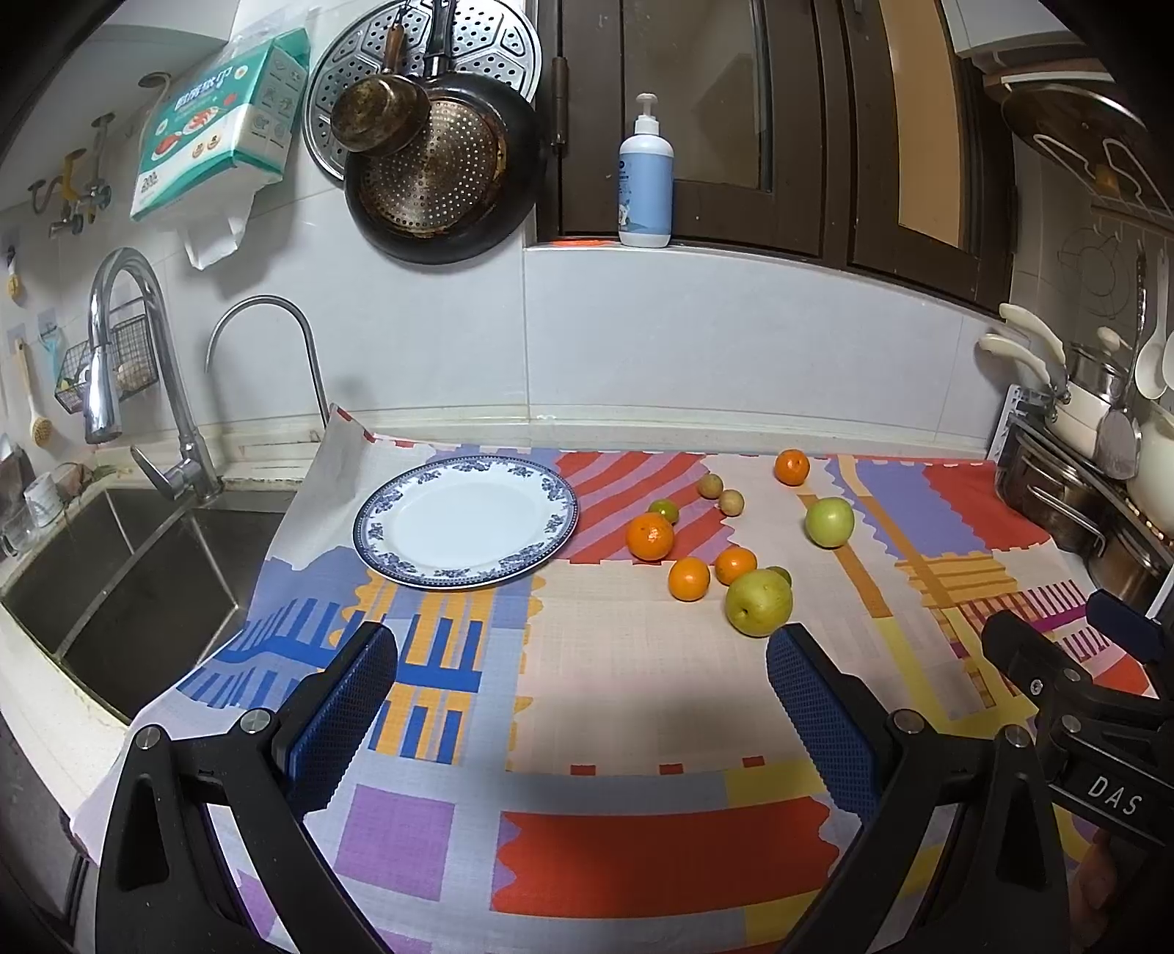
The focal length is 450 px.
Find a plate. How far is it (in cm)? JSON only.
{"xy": [470, 521], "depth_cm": 42.8}
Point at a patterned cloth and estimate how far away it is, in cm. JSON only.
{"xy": [580, 766], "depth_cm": 22.6}
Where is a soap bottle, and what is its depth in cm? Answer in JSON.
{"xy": [646, 157], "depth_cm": 37.2}
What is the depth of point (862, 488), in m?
0.486
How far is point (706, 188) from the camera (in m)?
0.437
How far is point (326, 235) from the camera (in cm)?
41.0
